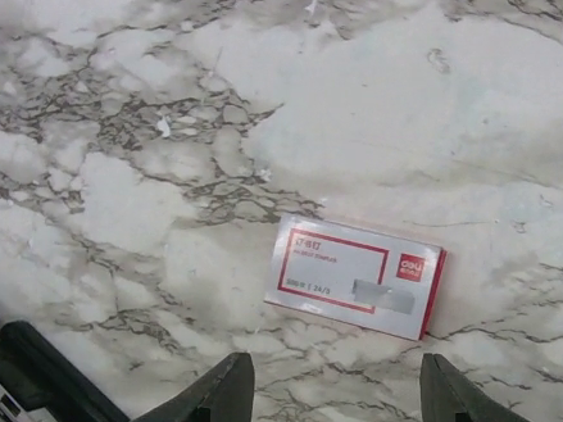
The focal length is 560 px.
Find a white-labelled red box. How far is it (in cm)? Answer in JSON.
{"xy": [357, 276], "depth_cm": 23.0}
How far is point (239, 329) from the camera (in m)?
0.25
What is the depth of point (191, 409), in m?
0.10
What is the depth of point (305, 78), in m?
0.24
